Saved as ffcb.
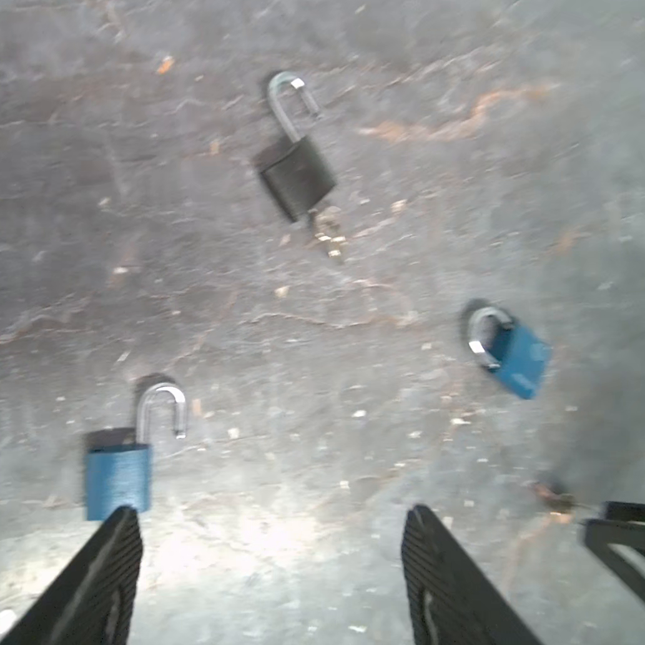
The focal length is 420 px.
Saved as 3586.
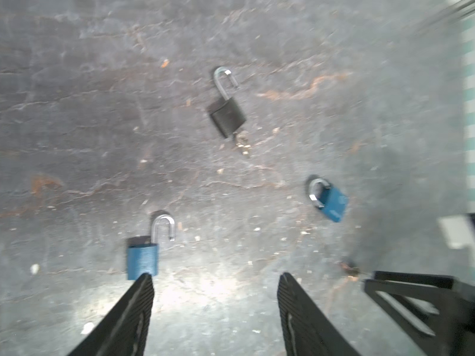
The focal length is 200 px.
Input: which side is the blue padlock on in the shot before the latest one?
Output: right
